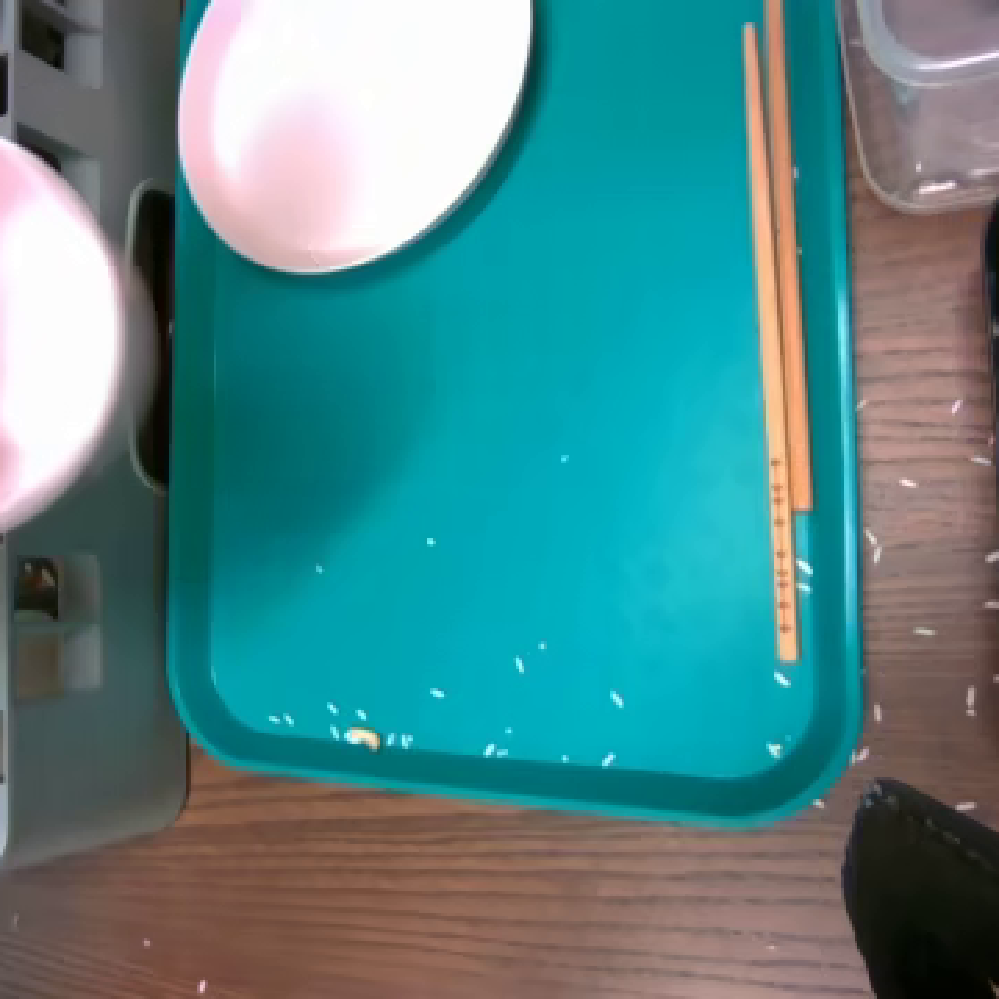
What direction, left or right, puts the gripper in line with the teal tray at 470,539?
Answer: right
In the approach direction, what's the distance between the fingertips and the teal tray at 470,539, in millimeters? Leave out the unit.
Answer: 269
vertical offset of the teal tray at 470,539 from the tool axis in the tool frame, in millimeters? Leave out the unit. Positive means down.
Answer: 105
